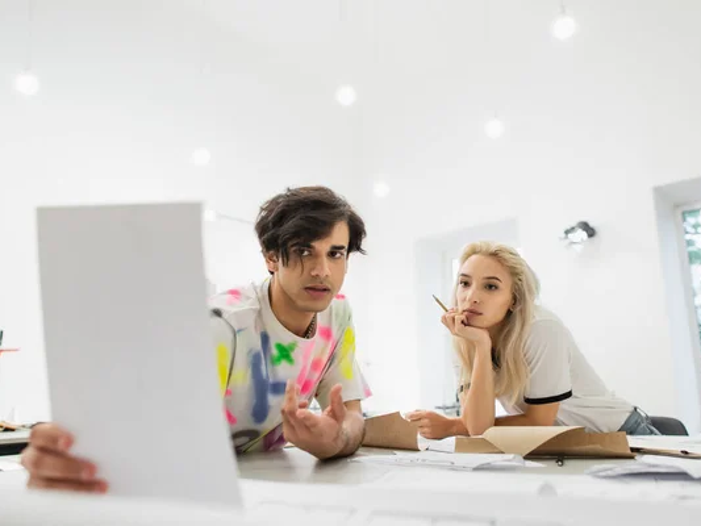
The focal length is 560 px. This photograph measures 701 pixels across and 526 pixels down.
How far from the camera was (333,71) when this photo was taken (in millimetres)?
5370

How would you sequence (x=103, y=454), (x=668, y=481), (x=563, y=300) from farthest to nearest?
(x=563, y=300) > (x=668, y=481) > (x=103, y=454)

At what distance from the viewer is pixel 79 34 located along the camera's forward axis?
3.77 meters

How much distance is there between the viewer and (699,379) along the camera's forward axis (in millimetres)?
3541

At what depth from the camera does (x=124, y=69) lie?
13.1 feet

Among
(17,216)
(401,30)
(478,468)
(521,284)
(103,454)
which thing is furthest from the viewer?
(401,30)

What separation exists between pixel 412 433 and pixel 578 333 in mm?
3095

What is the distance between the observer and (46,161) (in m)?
3.43

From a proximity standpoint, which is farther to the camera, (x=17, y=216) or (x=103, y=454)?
(x=17, y=216)

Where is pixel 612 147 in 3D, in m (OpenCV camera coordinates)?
(1.79, -0.78, 3.77)

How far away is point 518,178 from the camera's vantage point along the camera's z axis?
4.28m

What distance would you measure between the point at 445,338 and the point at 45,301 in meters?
4.74

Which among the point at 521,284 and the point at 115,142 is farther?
the point at 115,142

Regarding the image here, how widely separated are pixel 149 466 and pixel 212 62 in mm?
4682

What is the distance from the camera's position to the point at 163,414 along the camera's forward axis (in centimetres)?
41

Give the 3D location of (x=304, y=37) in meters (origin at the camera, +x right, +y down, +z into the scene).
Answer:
(-0.40, -1.99, 4.90)

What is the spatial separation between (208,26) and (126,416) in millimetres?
4811

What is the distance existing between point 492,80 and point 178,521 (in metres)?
4.75

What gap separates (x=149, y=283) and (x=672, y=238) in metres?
4.02

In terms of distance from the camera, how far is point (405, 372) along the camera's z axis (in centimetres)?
495

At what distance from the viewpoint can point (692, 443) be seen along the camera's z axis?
103 centimetres

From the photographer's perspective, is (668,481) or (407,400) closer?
(668,481)

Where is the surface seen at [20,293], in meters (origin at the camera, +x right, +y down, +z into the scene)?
(-1.89, 0.18, 3.20)
